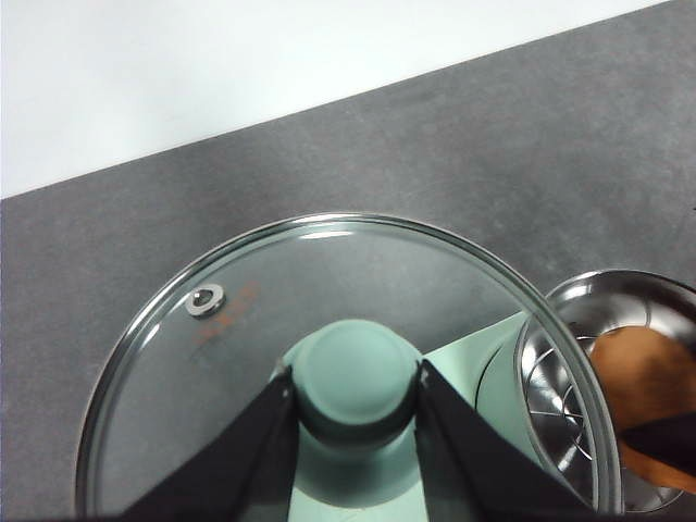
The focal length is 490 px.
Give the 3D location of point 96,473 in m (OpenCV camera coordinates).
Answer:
(-0.074, 0.060, 0.141)

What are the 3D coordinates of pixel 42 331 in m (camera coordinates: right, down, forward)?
(-0.258, 0.058, 0.409)

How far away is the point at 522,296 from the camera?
0.174 meters

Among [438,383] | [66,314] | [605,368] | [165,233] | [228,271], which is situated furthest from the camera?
[165,233]

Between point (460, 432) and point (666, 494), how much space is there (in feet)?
1.039

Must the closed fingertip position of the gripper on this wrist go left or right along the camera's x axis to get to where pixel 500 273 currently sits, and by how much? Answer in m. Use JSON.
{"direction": "right", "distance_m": 0.051}

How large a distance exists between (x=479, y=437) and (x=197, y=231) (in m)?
0.422

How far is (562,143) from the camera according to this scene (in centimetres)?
54.6

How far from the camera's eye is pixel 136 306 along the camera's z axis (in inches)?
16.74

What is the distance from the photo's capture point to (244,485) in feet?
0.252

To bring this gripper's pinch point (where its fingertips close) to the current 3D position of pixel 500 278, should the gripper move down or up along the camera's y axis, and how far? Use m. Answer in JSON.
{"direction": "up", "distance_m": 0.023}

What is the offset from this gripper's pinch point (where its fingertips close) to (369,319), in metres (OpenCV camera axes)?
(0.004, -0.008, 0.063)

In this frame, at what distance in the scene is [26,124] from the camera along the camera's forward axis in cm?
41.6

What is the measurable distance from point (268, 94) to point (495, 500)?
0.496m

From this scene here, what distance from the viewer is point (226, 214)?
0.475m

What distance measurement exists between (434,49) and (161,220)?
13.95 inches

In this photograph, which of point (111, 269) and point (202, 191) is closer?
point (111, 269)

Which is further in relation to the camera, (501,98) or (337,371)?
(501,98)

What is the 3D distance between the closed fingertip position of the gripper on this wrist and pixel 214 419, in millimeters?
63

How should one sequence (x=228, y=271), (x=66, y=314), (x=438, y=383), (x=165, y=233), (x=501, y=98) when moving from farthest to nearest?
(x=501, y=98) > (x=165, y=233) > (x=66, y=314) > (x=228, y=271) > (x=438, y=383)

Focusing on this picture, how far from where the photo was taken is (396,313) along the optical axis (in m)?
0.186

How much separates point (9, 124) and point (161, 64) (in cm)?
13.3

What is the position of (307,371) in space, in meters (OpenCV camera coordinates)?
(-0.011, 0.025, 0.110)

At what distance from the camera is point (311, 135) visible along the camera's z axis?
53.0 centimetres

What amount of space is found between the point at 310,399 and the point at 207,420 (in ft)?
0.223

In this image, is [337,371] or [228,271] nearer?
[337,371]

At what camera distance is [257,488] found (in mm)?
84
